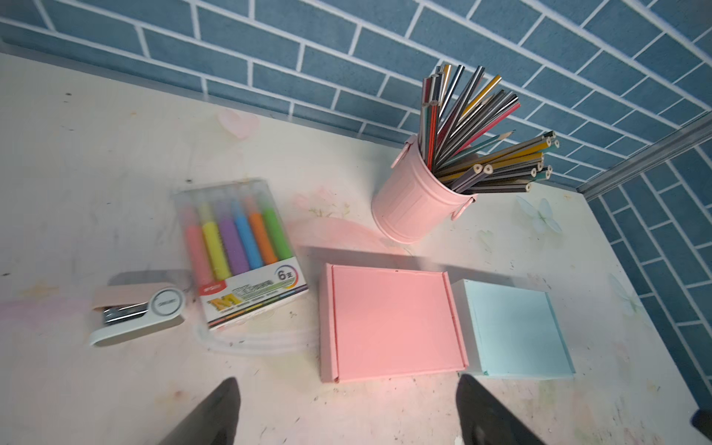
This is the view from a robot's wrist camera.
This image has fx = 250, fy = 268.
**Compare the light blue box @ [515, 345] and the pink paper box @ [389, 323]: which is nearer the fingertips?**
pink paper box

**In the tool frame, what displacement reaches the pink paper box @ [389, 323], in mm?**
47 right / 98 down / 135 forward

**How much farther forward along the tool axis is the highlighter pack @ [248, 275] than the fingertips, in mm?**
152

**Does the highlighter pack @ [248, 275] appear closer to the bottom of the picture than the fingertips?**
no

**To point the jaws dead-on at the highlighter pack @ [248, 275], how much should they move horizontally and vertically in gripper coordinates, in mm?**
96 left / 53 down

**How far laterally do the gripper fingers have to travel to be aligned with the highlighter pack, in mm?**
96 left

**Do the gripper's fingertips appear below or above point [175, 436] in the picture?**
above

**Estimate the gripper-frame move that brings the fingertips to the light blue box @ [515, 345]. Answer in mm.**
210 right / 154 down / 157 forward

